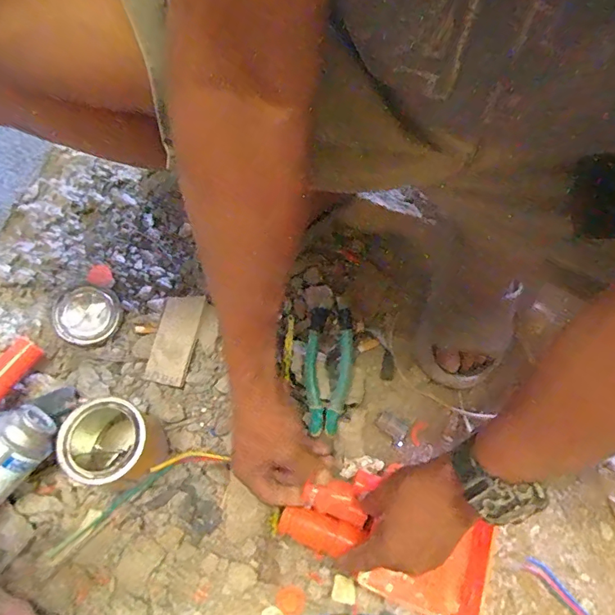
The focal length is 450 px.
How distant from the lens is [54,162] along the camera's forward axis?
1.889 feet

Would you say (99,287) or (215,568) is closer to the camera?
(215,568)

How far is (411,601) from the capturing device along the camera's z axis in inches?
19.03

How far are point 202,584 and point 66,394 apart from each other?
26.3 cm

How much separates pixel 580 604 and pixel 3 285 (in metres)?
0.745

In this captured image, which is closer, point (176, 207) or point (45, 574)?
point (45, 574)

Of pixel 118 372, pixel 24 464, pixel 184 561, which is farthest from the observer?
pixel 118 372

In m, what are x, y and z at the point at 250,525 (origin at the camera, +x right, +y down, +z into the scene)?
(-0.065, 0.249, 0.510)

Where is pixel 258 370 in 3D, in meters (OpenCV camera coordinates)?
(-0.042, 0.055, 0.386)

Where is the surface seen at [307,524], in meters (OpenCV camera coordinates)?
(0.000, 0.231, 0.477)

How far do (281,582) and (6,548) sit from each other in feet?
0.990

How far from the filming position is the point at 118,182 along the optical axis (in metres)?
0.611

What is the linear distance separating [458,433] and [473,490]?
0.245m

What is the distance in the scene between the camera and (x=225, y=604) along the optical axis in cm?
48.4

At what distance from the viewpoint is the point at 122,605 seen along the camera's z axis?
18.90 inches

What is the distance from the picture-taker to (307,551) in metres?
0.509

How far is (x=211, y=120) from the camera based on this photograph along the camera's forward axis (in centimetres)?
28.0

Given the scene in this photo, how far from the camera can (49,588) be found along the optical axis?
48.3 centimetres

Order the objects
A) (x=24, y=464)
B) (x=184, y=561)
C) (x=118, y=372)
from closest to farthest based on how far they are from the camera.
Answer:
(x=24, y=464) < (x=184, y=561) < (x=118, y=372)

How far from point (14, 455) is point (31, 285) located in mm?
204

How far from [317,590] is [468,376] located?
1.018 feet

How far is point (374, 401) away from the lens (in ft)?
1.876

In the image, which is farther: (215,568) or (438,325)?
(438,325)
